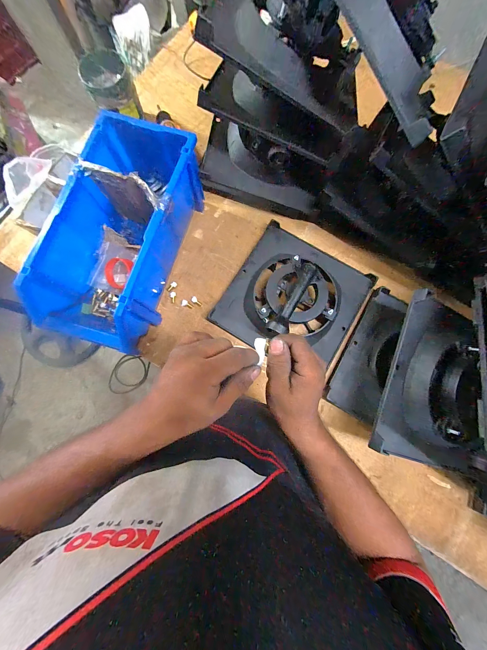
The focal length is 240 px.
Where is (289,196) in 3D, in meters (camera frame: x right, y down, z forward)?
(0.110, -0.308, 0.569)

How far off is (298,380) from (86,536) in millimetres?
212

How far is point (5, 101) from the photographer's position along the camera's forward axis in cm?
114.6

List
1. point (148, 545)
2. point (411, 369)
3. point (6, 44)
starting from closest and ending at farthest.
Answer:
point (148, 545)
point (411, 369)
point (6, 44)

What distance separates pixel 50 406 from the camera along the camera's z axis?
4.229 ft

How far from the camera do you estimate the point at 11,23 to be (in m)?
1.440

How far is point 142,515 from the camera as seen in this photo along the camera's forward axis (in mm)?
184

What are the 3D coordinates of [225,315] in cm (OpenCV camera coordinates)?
(-4.2, -2.2, 56.1)

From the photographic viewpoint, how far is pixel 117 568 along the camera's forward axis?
0.149m

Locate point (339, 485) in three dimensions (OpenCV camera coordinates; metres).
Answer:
(0.117, 0.196, 0.290)

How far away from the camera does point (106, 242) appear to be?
21.65 inches

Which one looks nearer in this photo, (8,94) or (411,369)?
(411,369)

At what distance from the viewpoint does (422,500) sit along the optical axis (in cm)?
51.5

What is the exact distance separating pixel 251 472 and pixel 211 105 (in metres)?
0.587

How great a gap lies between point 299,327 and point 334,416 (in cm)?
21.8

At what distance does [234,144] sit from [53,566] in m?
0.693

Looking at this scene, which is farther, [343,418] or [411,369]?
[343,418]

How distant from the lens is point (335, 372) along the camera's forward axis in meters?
0.553

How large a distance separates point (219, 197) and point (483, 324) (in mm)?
619

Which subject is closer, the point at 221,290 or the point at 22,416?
the point at 221,290

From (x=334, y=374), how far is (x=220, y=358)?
0.406 meters

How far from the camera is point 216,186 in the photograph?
1.880ft

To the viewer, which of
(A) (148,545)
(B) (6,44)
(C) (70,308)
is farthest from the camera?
(B) (6,44)
